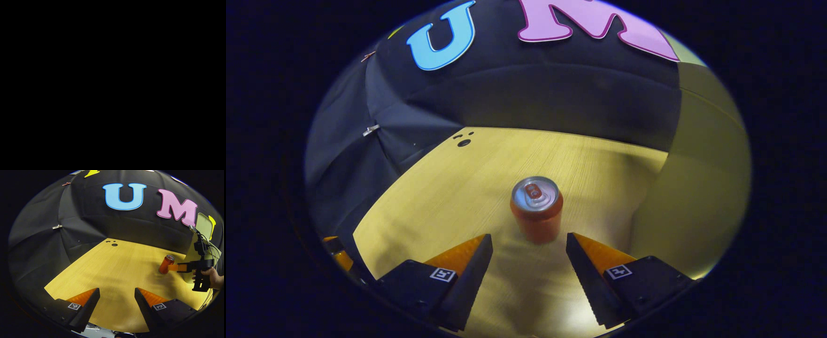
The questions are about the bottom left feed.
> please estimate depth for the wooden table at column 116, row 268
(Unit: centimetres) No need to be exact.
Around 40 centimetres
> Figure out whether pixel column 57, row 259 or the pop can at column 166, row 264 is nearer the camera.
The pop can at column 166, row 264
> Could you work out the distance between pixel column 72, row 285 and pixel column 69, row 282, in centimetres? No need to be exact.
Around 3 centimetres
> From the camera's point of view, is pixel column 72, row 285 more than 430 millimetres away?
No
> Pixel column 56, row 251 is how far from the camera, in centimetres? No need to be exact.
Around 58 centimetres
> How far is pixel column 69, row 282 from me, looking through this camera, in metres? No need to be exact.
Around 0.30 metres
